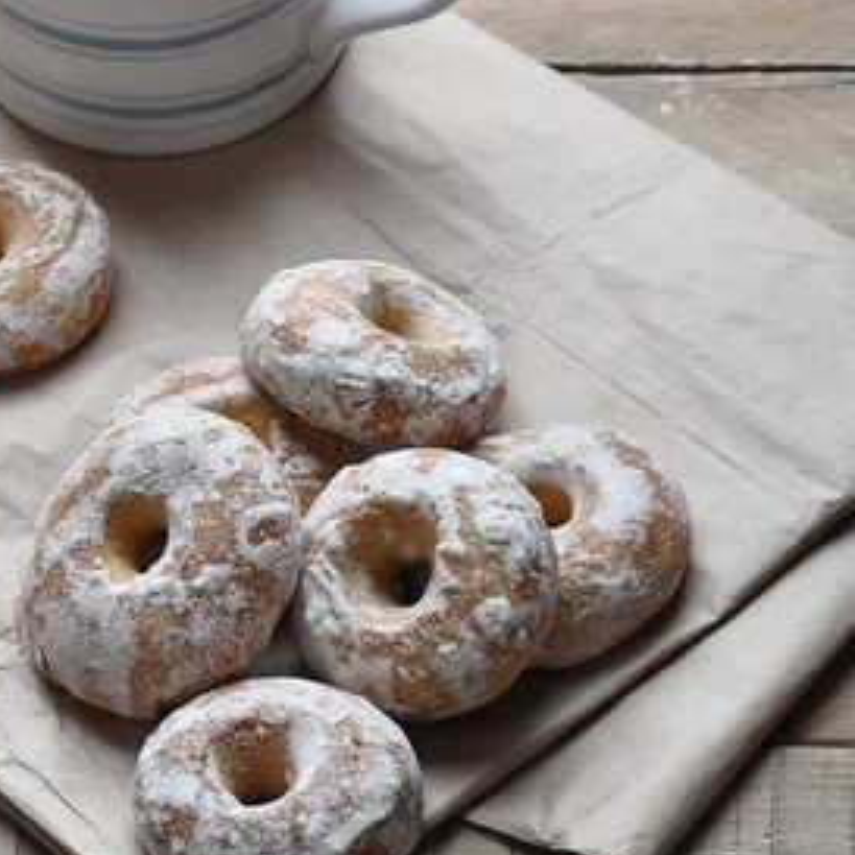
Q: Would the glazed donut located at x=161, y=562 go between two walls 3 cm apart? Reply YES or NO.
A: NO
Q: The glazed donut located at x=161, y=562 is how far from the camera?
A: 621 mm
